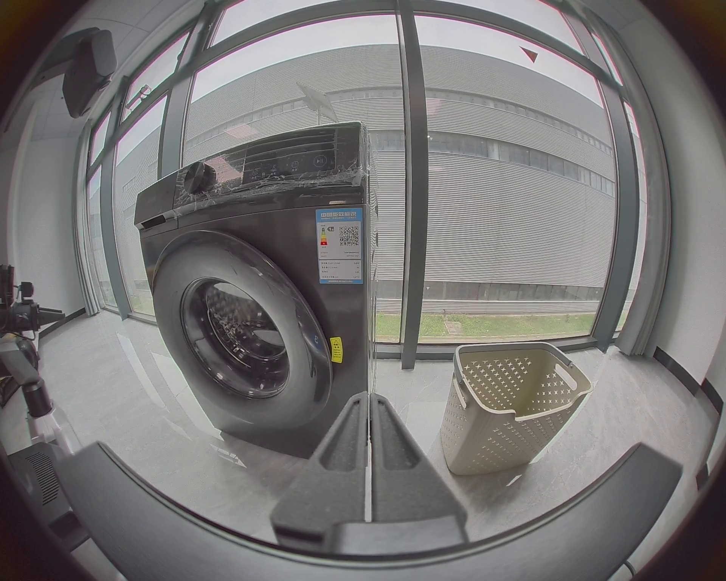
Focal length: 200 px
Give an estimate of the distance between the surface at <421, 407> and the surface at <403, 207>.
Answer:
about 86.3 centimeters
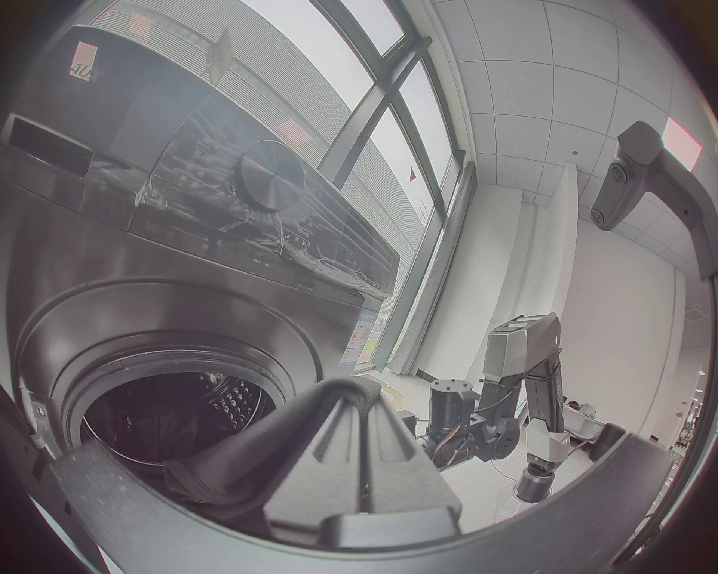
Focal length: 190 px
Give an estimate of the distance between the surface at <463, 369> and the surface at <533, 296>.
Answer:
about 126.9 centimeters
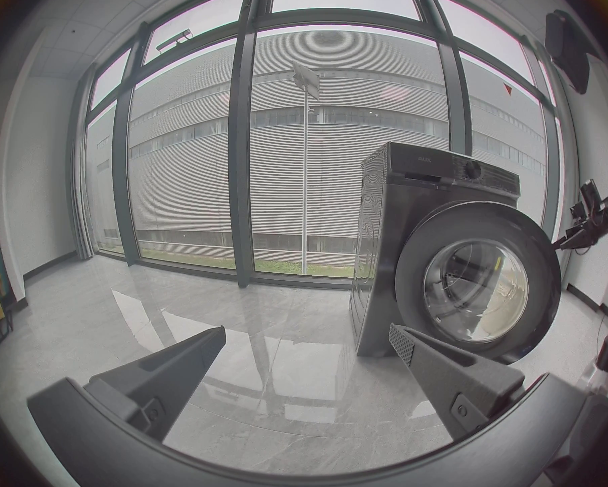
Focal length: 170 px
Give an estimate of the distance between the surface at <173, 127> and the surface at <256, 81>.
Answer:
about 77.6 centimeters
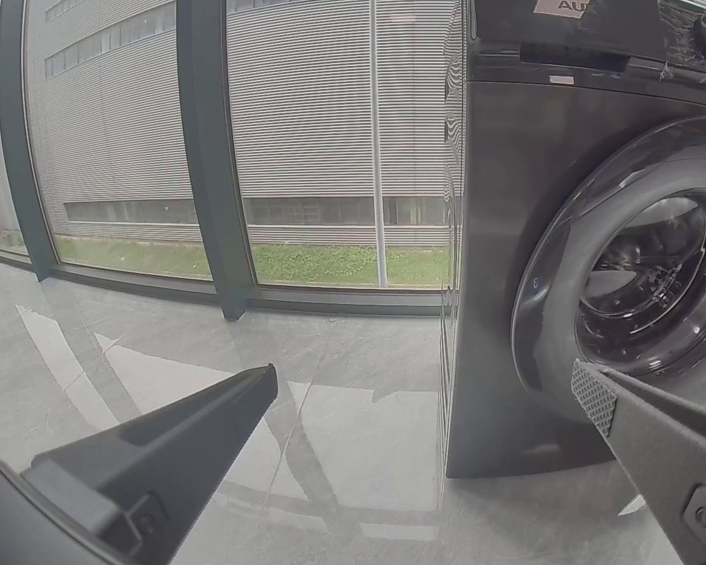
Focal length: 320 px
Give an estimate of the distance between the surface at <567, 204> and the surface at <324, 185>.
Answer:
about 82.8 centimeters
